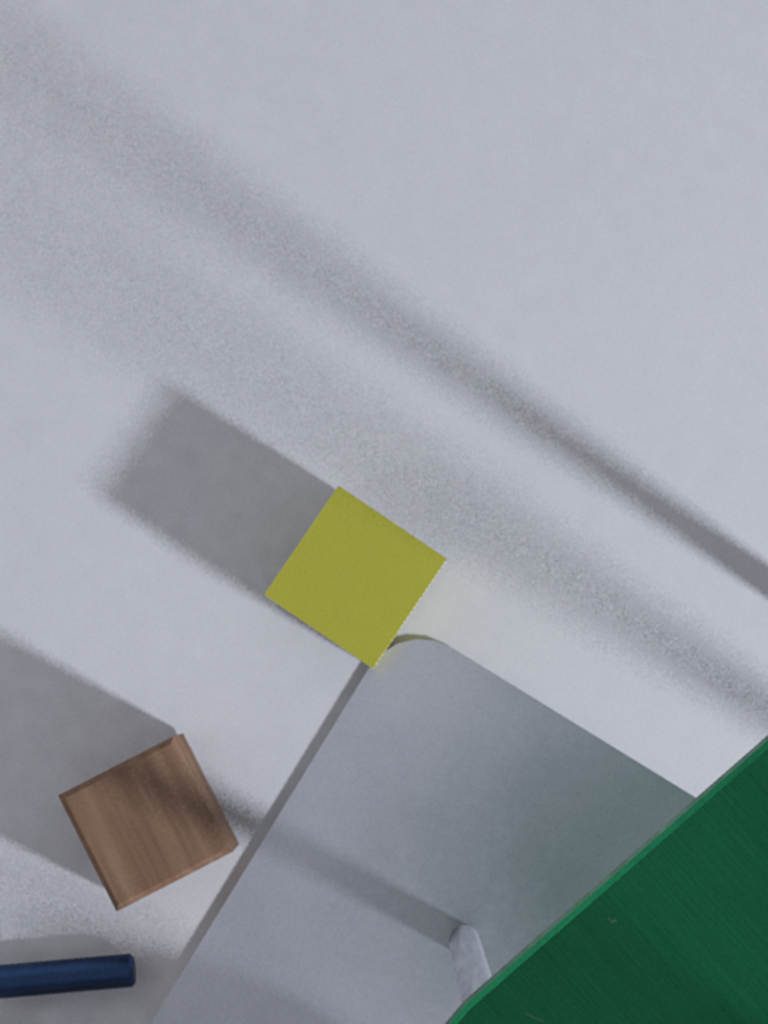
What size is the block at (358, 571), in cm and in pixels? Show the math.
True size ≈ 3.3 cm
Edges: (318, 631), (392, 522)
Size in the image = √((392 − 318)² + (631 − 522)²) = 132 px
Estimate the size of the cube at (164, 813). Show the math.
True size ≈ 3.6 cm
Edges: (87, 853), (211, 790)
Size in the image = √((211 − 87)² + (853 − 790)²) = 139 px
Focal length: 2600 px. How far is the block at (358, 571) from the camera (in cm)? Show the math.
Distance = focal length × true size / size in the image = 2600 × 3.3 / 132 = 65.0 cm
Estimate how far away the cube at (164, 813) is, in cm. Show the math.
Distance = focal length × true size / size in the image = 2600 × 3.6 / 139 = 67.3 cm
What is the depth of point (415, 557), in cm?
65.3
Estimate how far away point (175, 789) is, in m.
0.64
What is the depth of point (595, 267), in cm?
68.4
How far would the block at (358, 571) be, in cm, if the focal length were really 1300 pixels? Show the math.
Distance = focal length × true size / size in the image = 1300 × 3.3 / 132 = 32.5 cm
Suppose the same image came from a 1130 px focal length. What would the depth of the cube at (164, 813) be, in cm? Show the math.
Distance = focal length × true size / size in the image = 1130 × 3.6 / 139 = 29.3 cm
